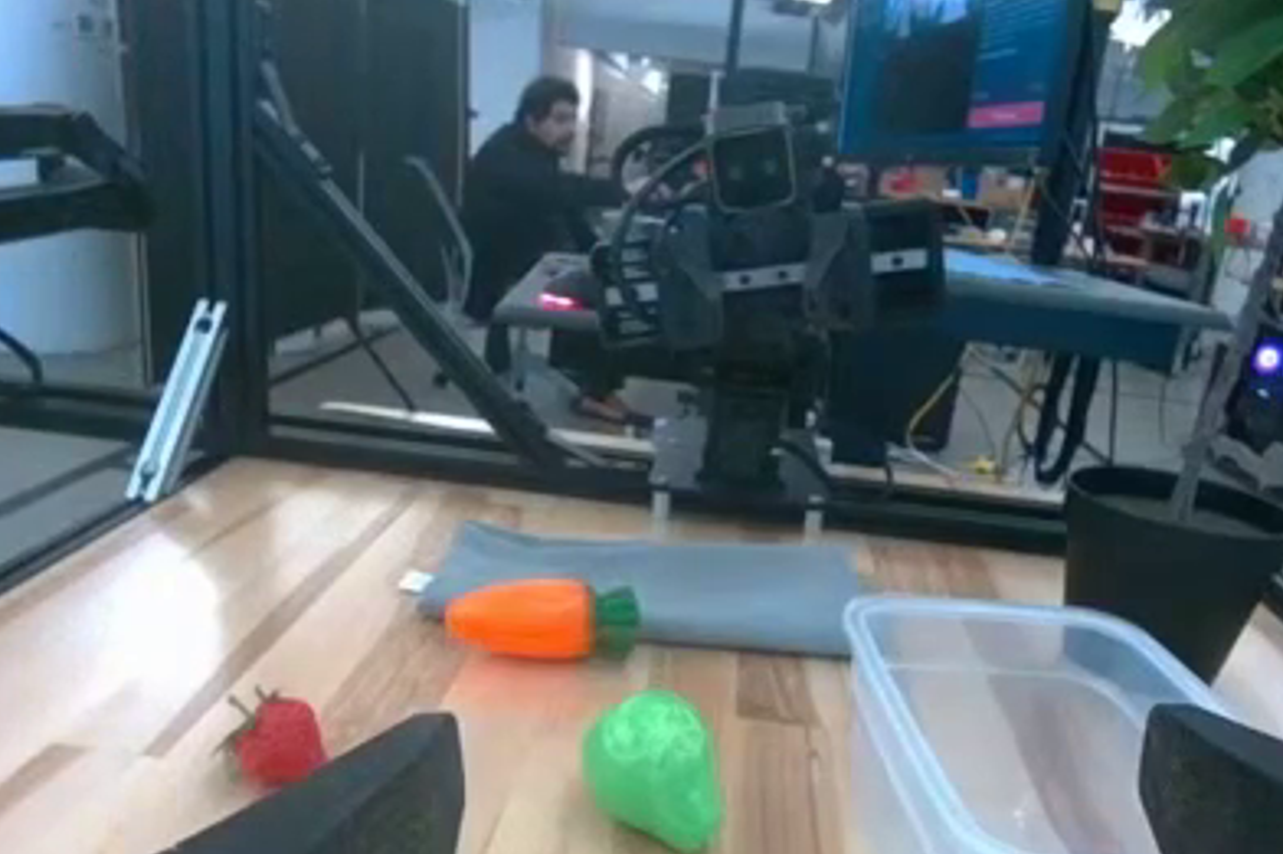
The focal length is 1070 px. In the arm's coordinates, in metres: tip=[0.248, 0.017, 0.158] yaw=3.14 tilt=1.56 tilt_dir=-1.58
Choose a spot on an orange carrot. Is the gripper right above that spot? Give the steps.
Orange carrot: at (528, 620)
Where the gripper would land: below the image
Error right in the image ≈ -0.068 m
Error up in the image ≈ 0.367 m
Image right, in the arm's axes = (cos(yaw), sin(yaw)) = (cos(3.14), sin(3.14)) = (-1.000, 0.002)
Image up, in the arm's axes = (-sin(yaw), cos(yaw)) = (-0.002, -1.000)
Move = error right × image right + error up × image up = -0.068 × (-1.000, 0.002) + 0.367 × (-0.002, -1.000) = (0.067, -0.367) m
Goal = tip + move = (0.248, 0.017) + (0.067, -0.367) = (0.315, -0.350) m
Length of the move = √(0.067² + (-0.367)²) = 0.373 m
Lined up (within 0.02 m)? 0.373 ≥ 0.02, so no
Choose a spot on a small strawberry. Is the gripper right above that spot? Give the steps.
Small strawberry: at (276, 744)
Where the gripper would land: below the image
Error right in the image ≈ -0.141 m
Error up in the image ≈ 0.245 m
Image right, in the arm's axes = (cos(yaw), sin(yaw)) = (cos(3.14), sin(3.14)) = (-1.000, 0.002)
Image up, in the arm's axes = (-sin(yaw), cos(yaw)) = (-0.002, -1.000)
Move = error right × image right + error up × image up = -0.141 × (-1.000, 0.002) + 0.245 × (-0.002, -1.000) = (0.141, -0.245) m
Goal = tip + move = (0.248, 0.017) + (0.141, -0.245) = (0.389, -0.228) m
Length of the move = √(0.141² + (-0.245)²) = 0.283 m
Lined up (within 0.02 m)? 0.283 ≥ 0.02, so no
